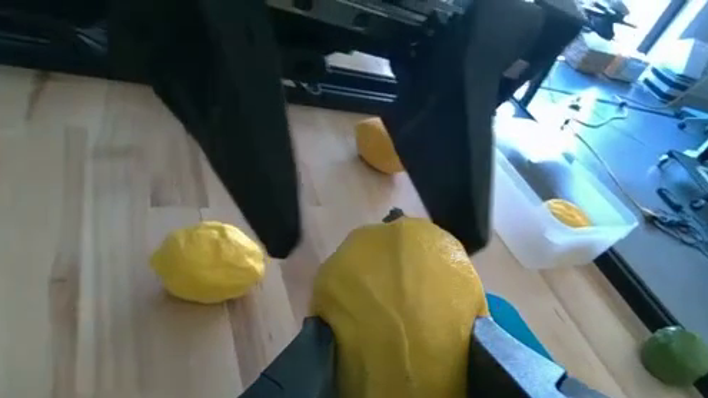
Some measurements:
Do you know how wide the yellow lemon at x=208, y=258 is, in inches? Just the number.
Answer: 2.7
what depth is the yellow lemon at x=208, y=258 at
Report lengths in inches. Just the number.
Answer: 11.2
